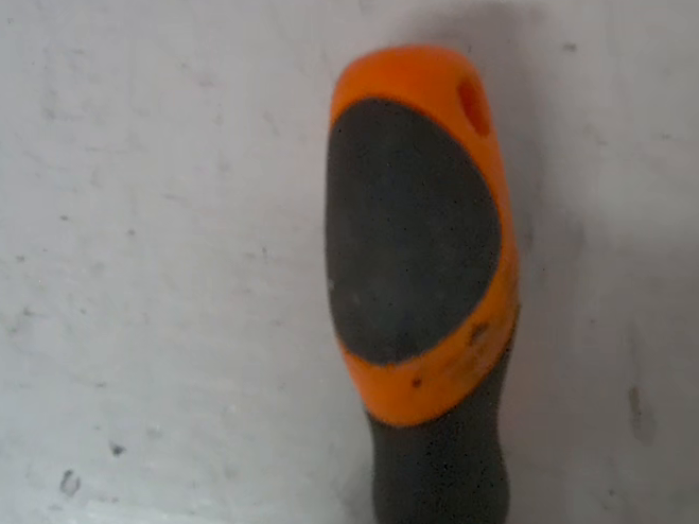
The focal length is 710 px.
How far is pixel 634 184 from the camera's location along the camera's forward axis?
4.06 inches

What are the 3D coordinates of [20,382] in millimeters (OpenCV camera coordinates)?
(-52, 18, 123)

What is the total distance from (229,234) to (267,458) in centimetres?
3.3

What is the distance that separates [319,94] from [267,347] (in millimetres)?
38

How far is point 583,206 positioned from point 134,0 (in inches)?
3.08

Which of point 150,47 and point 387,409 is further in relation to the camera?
point 150,47

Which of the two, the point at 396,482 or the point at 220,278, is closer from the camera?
the point at 396,482

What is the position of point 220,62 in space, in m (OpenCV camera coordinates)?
(-0.020, -0.030, 0.116)

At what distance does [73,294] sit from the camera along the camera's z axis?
0.121 meters

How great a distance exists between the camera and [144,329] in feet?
0.390

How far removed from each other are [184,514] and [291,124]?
6.0 centimetres

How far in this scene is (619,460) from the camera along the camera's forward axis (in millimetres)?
105

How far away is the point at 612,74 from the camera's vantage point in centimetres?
10.3

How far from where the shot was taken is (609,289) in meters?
0.104

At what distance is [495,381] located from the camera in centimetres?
9.4

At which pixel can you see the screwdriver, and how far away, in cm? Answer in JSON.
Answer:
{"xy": [420, 280], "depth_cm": 8.9}

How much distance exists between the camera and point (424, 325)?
0.088 m
